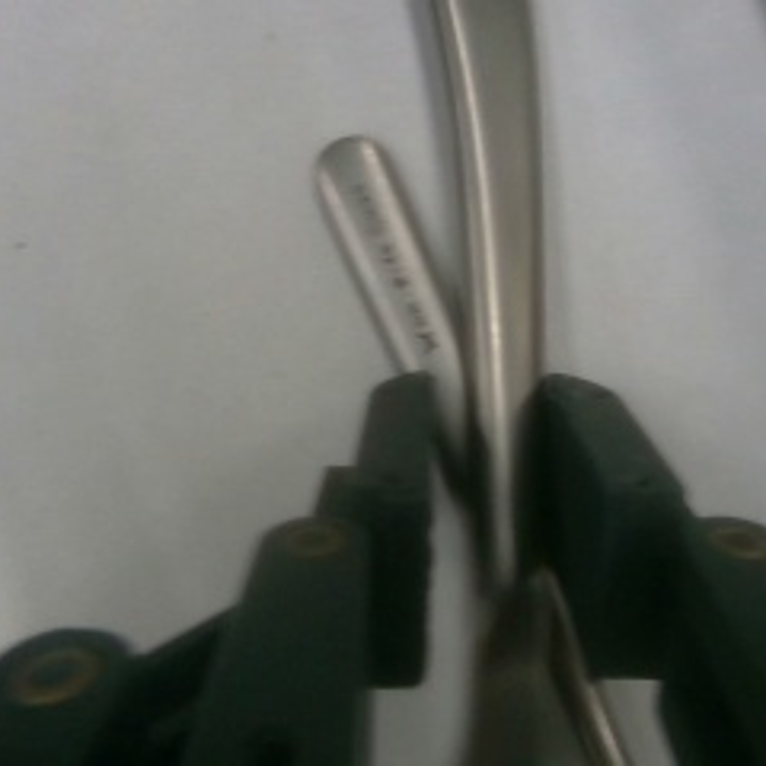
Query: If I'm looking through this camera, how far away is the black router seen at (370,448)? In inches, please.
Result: I can't find the black router in this picture.
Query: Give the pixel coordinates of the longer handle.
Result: (502,225)
